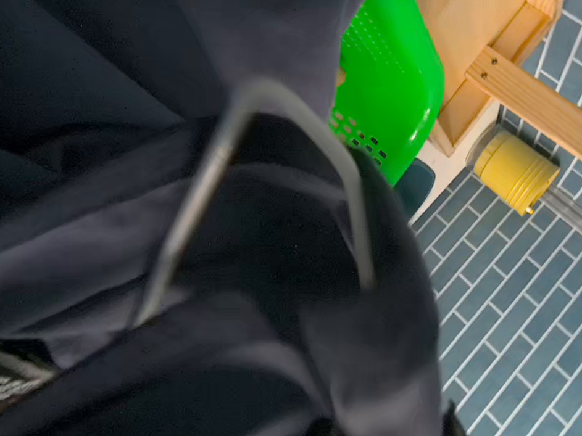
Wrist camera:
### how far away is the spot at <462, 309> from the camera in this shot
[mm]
830 mm

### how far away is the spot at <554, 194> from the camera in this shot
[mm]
798 mm

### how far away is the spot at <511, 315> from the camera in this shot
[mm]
792 mm

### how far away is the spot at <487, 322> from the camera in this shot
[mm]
806 mm

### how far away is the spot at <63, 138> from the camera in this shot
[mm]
126 mm

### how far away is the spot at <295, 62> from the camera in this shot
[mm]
136 mm

